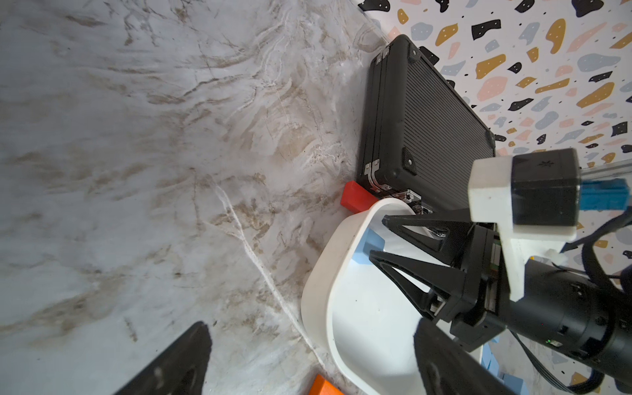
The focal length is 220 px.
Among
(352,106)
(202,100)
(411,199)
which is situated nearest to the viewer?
(202,100)

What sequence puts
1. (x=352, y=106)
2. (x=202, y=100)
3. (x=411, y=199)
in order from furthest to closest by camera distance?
(x=352, y=106)
(x=411, y=199)
(x=202, y=100)

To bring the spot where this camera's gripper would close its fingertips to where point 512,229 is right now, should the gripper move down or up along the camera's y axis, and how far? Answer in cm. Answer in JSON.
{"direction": "up", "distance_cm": 3.6}

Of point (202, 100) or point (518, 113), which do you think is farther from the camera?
point (518, 113)

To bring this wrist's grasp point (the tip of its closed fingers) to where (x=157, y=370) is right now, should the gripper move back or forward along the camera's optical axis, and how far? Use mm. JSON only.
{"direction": "back", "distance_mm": 27}

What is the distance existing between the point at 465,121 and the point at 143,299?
47.0 cm

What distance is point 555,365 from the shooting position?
611mm

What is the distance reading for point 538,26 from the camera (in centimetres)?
37.8

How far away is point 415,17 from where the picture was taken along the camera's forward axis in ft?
1.285

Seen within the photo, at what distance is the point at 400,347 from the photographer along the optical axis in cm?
28.6

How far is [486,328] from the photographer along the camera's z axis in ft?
0.508

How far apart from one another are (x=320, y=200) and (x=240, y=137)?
10.6cm

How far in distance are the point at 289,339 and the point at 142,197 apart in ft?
0.556

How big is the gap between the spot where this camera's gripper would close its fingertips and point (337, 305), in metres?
0.159

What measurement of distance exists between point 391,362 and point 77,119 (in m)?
0.373

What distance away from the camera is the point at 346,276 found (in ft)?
0.835

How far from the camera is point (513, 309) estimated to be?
15.8 centimetres

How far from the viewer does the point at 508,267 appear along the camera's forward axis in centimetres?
14.4

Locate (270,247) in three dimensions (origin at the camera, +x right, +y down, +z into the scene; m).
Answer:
(-0.041, 0.040, 0.215)

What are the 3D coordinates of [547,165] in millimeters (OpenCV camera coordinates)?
(123, -19, 116)

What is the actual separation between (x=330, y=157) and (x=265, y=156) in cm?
8.5

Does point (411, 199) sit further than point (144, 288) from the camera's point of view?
Yes

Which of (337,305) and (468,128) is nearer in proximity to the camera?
(337,305)

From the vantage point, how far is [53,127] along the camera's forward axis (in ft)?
0.482

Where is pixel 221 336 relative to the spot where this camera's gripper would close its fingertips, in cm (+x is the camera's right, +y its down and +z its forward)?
(-7.5, 5.1, 8.6)

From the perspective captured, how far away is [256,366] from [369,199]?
7.89 inches

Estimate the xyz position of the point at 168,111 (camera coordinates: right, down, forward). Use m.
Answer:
(-0.121, -0.072, 0.185)
